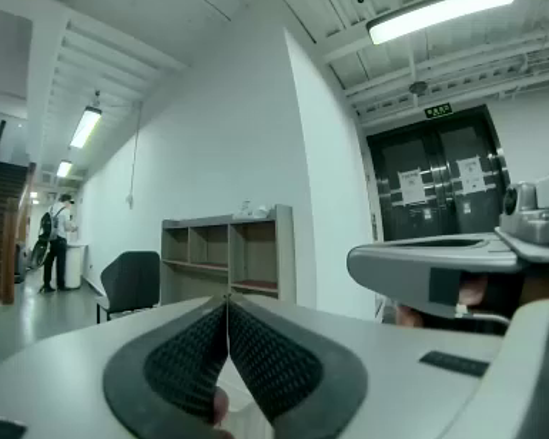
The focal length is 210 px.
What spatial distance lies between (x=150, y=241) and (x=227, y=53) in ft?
5.305

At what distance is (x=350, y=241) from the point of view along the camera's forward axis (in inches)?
52.32

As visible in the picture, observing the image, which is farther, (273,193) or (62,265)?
(62,265)

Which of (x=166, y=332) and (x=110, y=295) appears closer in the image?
(x=166, y=332)

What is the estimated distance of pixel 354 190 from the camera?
1.616 m

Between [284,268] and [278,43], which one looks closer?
[284,268]

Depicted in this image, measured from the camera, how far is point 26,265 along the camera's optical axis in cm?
232.0

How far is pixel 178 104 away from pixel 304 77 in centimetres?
107.0

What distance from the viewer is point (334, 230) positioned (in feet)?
3.590

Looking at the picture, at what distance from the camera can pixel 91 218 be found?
2.815m

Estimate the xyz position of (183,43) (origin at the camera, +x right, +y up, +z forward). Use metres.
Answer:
(-0.714, 1.513, 1.362)

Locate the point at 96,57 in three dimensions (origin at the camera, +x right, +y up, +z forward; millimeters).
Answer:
(-1597, 1511, 1214)

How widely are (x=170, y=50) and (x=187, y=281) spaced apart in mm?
1849

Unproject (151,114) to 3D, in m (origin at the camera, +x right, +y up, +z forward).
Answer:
(-1.227, 1.076, 1.797)

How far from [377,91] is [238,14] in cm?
176.2

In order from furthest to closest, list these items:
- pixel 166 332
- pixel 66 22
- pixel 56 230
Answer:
1. pixel 56 230
2. pixel 66 22
3. pixel 166 332

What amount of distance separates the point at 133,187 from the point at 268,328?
92.39 inches

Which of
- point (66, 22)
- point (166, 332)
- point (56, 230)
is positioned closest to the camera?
point (166, 332)

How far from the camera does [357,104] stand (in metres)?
2.720

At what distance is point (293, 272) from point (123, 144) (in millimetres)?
2624

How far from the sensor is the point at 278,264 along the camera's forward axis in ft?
2.657

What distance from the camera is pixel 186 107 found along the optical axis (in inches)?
56.98

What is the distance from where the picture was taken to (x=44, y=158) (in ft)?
8.924
